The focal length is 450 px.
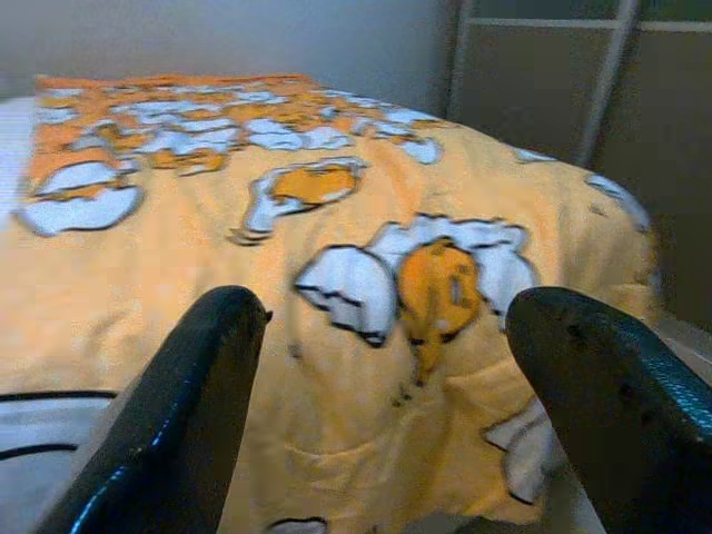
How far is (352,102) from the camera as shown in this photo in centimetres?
108.1

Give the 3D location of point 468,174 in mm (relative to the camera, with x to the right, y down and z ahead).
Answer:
(162, -131, 651)

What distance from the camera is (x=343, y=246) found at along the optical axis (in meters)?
0.485

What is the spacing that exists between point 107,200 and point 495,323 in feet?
1.523

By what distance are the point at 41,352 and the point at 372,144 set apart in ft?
1.804

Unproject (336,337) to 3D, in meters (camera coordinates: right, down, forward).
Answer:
(-0.019, 0.069, 0.428)

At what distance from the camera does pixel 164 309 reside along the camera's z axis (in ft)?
1.252

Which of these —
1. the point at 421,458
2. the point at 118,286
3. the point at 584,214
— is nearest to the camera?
the point at 118,286

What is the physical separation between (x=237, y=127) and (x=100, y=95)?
51.7cm

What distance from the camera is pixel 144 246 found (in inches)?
17.63

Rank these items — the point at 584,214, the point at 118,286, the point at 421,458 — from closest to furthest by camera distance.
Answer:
the point at 118,286 → the point at 421,458 → the point at 584,214

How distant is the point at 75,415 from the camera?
0.329 meters

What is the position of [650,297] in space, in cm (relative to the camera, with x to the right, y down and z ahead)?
(43.4, 4.8, 66.5)

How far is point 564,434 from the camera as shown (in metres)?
0.084

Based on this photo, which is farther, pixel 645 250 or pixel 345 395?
pixel 645 250

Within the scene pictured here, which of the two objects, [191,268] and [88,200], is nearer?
[191,268]

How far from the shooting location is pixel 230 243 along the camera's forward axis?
0.464 m

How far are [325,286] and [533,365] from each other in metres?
0.359

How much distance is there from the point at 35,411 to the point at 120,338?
0.072 m

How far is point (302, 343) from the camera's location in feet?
1.351

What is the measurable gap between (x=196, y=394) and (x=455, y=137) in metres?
0.810

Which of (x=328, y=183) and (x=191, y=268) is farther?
(x=328, y=183)

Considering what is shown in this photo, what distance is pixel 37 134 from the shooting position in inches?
32.83
